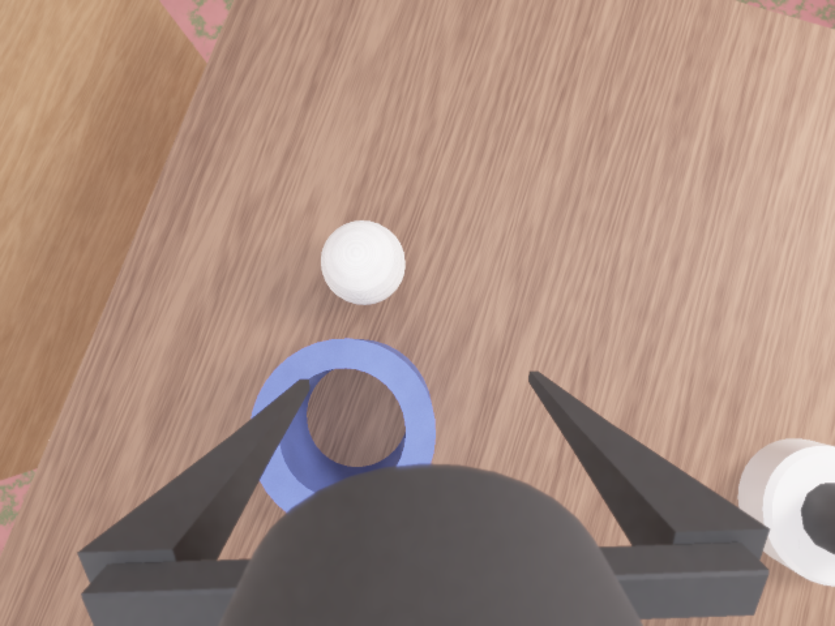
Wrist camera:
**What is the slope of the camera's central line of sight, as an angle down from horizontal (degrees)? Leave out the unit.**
85

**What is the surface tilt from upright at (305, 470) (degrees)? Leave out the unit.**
0

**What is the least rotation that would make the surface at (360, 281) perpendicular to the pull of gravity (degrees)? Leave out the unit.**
37

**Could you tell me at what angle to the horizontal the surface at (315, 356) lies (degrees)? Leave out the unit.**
0

